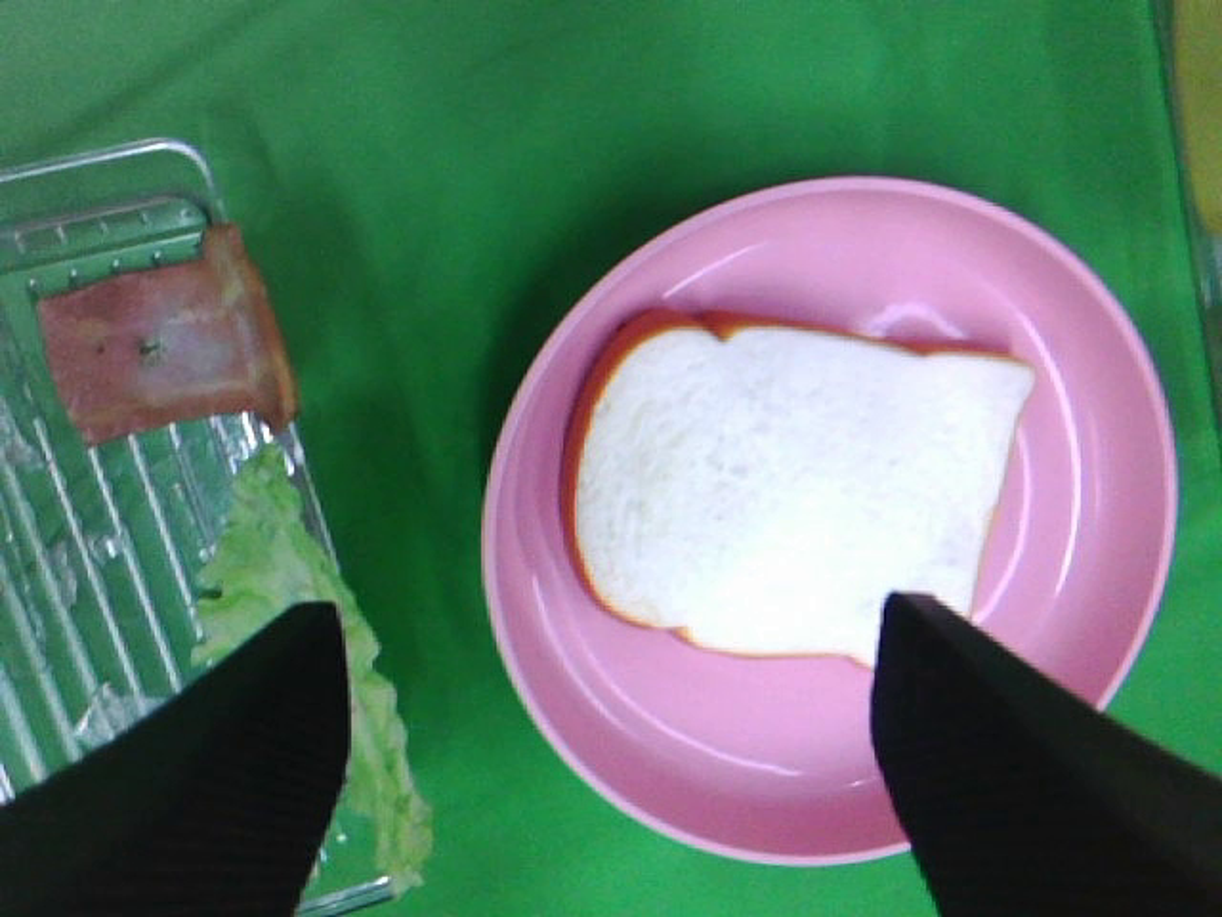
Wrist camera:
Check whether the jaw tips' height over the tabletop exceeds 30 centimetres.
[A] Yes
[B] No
B

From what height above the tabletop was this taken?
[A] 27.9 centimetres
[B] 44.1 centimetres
A

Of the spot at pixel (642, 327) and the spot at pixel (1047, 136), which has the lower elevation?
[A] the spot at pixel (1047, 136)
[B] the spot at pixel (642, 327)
A

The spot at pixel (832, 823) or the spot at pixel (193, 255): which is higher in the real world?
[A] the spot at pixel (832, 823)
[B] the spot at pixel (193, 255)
A

